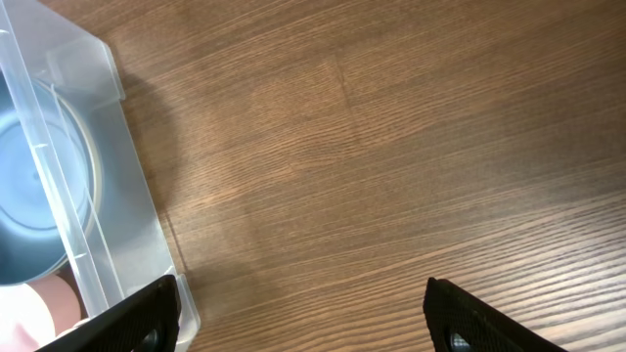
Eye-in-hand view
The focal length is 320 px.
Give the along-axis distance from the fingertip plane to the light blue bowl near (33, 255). 185 mm
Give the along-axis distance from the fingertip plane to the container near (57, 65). 203 mm
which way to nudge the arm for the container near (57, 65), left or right left
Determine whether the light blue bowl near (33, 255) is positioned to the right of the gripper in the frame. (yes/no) no
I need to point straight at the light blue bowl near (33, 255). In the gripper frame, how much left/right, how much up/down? left by 285 mm; down by 138 mm
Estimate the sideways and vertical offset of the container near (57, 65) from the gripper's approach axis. left by 212 mm; up by 46 mm
